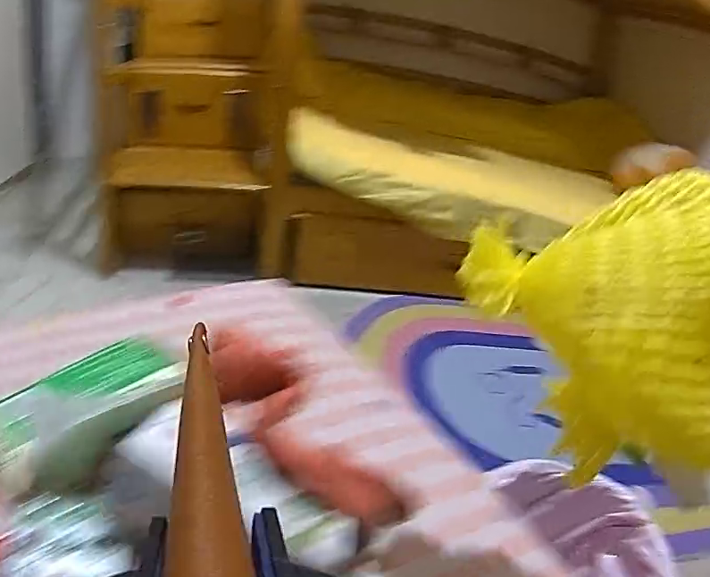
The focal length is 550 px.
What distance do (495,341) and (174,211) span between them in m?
0.938

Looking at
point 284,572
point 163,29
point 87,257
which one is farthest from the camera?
point 163,29

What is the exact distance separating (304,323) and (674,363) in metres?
0.358

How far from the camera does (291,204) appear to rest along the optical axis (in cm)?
141.2

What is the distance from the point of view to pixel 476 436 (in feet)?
3.530

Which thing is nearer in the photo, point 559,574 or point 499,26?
point 559,574

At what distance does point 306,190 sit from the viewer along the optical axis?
140.2cm

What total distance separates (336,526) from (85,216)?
1.858 m

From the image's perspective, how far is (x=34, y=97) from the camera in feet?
6.978

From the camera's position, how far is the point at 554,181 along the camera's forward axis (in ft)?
6.230

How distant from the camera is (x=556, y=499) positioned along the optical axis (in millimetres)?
627

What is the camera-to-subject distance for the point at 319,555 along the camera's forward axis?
222 mm

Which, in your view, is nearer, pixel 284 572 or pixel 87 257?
pixel 284 572

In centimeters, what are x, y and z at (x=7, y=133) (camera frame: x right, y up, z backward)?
(-134.8, 71.1, -187.6)

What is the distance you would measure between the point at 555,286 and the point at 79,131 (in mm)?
2787

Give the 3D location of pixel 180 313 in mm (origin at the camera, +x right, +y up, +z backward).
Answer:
(-159, -22, -487)

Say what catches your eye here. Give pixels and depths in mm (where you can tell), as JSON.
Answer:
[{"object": "wooden bunk bed", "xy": [526, 69], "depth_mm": 2774}, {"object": "orange rag", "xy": [299, 452], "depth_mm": 264}, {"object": "rainbow-striped rug", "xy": [463, 363], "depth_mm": 1313}, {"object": "green-and-white packet", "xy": [79, 395]}, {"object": "pink plastic bag", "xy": [588, 551], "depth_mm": 612}]

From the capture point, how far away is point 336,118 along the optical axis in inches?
77.76
